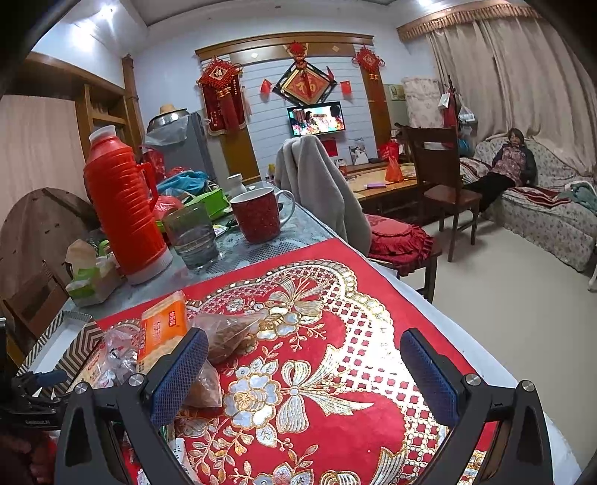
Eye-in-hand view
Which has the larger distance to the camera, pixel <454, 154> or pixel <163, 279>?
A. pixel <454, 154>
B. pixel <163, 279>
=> A
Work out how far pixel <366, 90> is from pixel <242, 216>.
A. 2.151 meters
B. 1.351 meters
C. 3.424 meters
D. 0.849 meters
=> C
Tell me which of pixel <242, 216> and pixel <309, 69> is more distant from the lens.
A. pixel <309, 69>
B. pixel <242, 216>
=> A
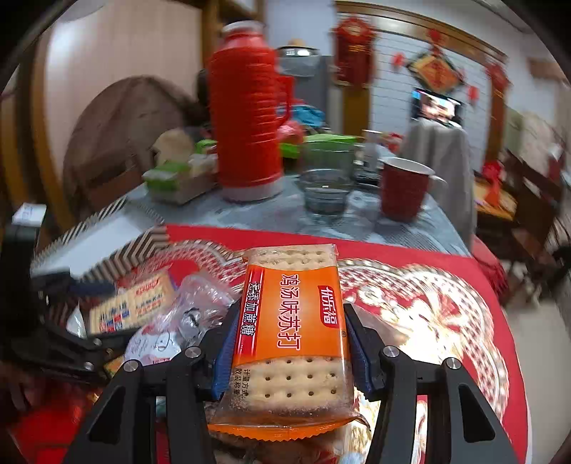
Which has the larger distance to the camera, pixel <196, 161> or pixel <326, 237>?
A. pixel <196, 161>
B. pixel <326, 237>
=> A
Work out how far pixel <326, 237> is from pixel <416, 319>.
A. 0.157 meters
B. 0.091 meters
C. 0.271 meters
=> A
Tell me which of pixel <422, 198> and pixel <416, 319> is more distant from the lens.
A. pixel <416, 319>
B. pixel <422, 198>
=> B
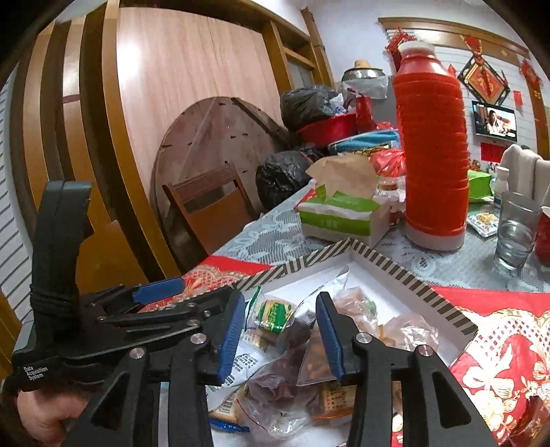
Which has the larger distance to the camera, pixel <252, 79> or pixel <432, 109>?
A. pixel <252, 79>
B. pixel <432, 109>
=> A
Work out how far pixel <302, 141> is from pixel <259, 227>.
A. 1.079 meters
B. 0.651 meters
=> A
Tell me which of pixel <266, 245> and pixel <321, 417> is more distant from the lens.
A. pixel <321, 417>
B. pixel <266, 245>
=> B
